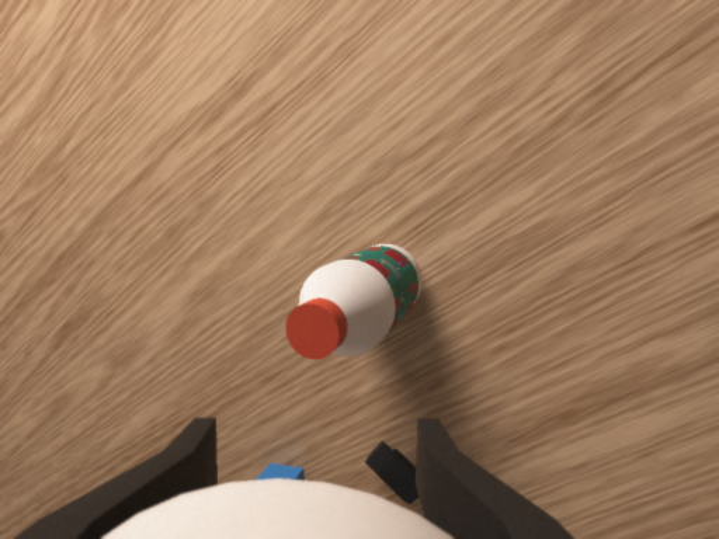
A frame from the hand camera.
Closer to the TCP: the bottle or the spot at pixel <516, 122>? Return JSON.
Answer: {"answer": "bottle"}
Q: in the tool frame, how should the end effector translate to align with the plug, in mm? Roughly is fine. Return JSON. Positive means right and up.
Answer: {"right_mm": 49, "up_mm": -126}
How far laterally do the gripper fingers have to travel to be aligned with the spot at pixel <260, 218>, in mm? Roughly is fine. Return JSON. Positive means right.
Answer: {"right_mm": -66}
Before grasping the spot at pixel <239, 246>, should you move the gripper right? Return JSON.
Answer: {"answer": false}
How far forward must the end effector still travel before its fingertips draw even with the plug, in mm? Roughly is fine. Return JSON.
Answer: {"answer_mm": 205}
Determine the axial distance between the fingertips and the spot at pixel <260, 218>. (in mm) Roughly is fine. Return JSON.
Answer: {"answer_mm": 253}
